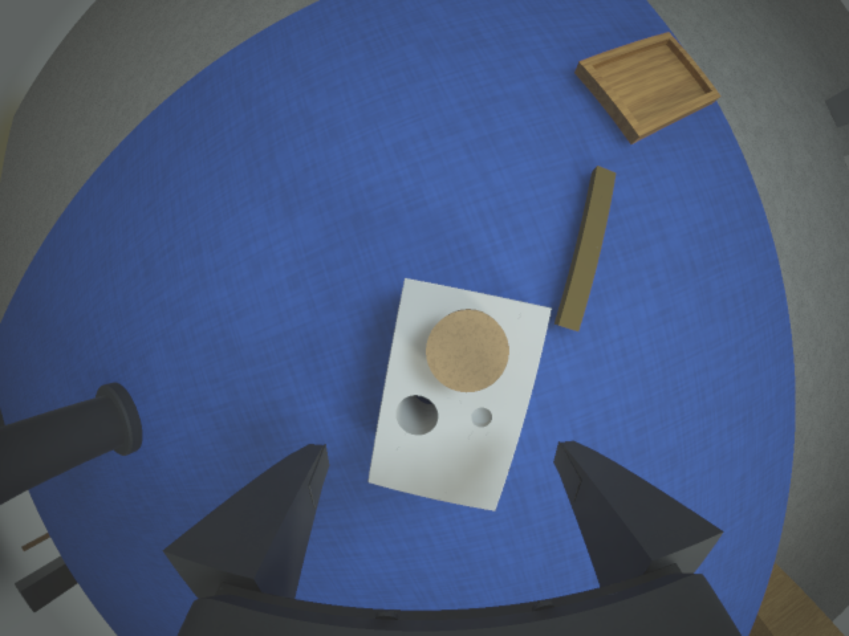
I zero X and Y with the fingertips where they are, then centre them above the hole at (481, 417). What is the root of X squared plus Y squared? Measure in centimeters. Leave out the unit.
1.6
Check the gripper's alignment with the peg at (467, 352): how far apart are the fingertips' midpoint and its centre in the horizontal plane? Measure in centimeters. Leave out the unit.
4.1
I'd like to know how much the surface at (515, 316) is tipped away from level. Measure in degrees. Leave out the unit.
0
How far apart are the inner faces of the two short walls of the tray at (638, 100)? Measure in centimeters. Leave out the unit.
10.5
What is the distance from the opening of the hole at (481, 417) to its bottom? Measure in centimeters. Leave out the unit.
0.6
